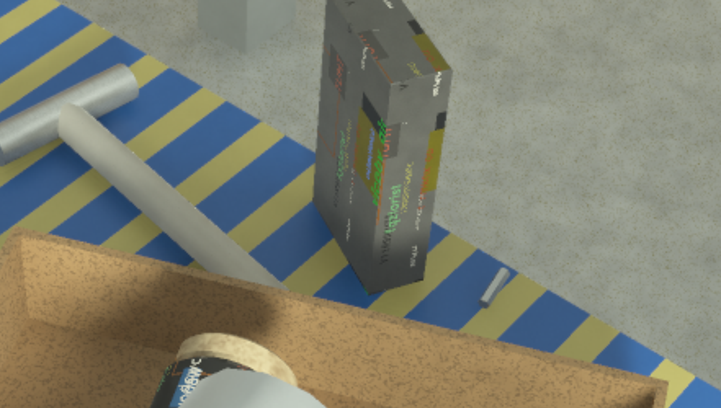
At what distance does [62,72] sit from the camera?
1.196 m

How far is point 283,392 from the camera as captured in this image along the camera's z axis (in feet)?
1.884

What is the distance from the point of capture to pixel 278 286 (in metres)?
1.031

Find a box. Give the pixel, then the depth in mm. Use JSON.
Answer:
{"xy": [380, 134], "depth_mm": 976}

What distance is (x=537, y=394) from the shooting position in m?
0.958

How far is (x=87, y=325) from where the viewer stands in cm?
101.9

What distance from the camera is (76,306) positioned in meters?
1.009

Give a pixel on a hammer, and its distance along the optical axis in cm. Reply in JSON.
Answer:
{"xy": [121, 167], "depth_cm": 109.8}

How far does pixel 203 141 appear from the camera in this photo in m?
1.155

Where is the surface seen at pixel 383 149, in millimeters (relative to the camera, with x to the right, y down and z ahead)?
(13, -31, 977)

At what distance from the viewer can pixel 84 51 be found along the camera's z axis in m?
1.214
